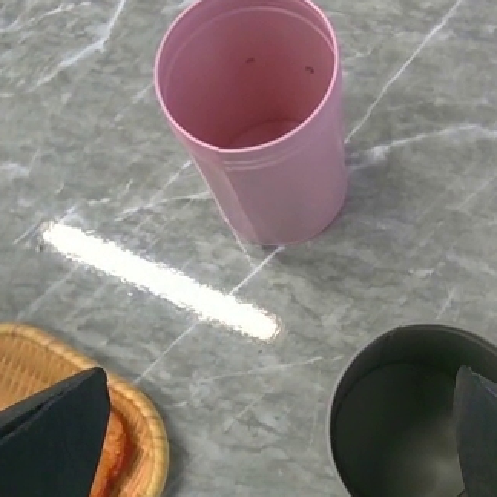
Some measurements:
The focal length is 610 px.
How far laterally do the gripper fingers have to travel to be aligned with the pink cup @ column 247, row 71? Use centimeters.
left: 3.2

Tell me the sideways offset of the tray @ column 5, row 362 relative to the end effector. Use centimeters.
left: 21.7

